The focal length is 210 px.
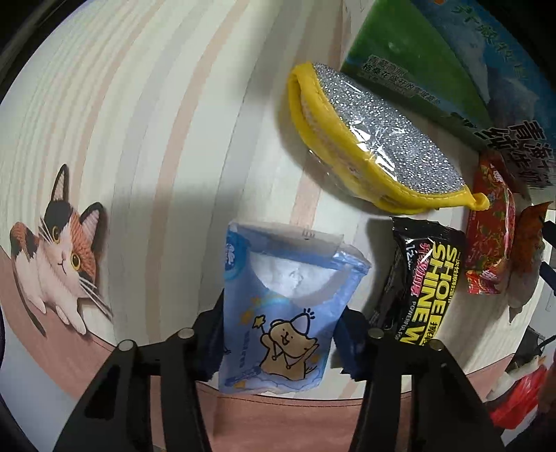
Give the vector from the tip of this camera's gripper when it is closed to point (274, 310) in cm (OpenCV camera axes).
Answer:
(-0.2, -0.5, -4.8)

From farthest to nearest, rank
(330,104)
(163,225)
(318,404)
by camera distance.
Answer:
(318,404) > (163,225) > (330,104)

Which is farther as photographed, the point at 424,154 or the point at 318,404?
the point at 318,404

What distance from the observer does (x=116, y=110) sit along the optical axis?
0.267 feet

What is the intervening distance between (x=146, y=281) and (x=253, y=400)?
0.350ft

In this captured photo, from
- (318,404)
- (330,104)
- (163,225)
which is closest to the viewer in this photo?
(330,104)

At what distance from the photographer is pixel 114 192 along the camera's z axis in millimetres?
89

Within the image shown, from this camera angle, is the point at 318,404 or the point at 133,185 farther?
the point at 318,404

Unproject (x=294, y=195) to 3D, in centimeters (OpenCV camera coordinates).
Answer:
(0.7, -1.8, 9.3)

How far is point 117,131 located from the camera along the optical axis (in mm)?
84

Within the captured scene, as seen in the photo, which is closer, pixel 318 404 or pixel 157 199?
pixel 157 199

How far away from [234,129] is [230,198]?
0.032m

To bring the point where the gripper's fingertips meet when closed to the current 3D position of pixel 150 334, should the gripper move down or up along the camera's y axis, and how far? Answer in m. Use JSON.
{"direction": "down", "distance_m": 0.025}

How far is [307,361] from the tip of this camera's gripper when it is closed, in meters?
0.052

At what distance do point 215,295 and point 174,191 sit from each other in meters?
0.054

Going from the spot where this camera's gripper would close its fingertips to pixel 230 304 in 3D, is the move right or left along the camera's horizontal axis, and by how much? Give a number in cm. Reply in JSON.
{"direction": "left", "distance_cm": 1.9}

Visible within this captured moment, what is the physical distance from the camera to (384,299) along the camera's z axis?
0.344 feet

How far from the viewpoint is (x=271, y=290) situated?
0.268 feet

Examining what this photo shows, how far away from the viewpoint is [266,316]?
0.269 ft

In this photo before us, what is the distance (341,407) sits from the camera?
11.9 centimetres

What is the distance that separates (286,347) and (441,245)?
9.8cm

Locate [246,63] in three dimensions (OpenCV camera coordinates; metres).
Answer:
(-0.017, -0.087, 0.081)

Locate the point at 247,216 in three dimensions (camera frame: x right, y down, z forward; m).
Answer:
(-0.014, -0.008, 0.094)

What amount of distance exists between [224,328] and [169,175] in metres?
0.074

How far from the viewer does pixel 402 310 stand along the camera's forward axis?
0.315 ft

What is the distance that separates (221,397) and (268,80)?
196 mm

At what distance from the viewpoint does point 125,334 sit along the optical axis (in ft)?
0.337
